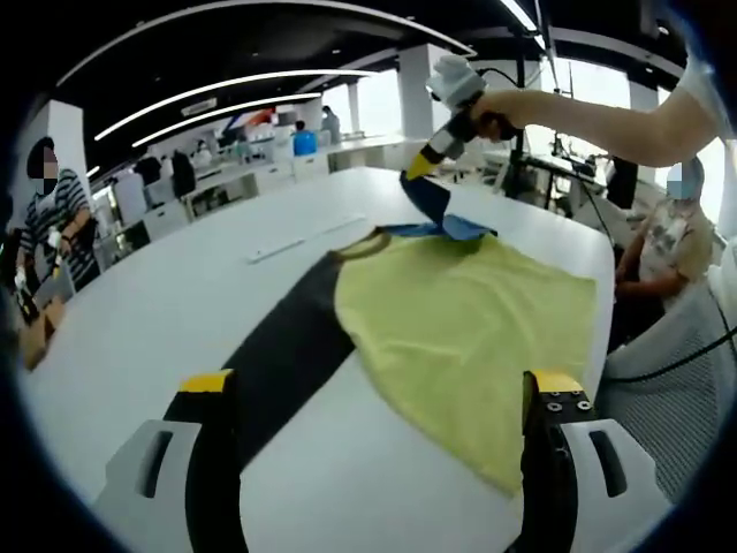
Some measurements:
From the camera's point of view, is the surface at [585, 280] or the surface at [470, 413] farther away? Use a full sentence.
Of the pair the surface at [470, 413] and the surface at [585, 280], the one farther out is the surface at [585, 280].

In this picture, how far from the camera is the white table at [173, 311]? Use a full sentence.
The camera sees the white table at [173, 311] at a depth of 12.9 inches.

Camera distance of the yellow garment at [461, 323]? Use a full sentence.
The distance from the camera to the yellow garment at [461, 323] is 11.2 inches.

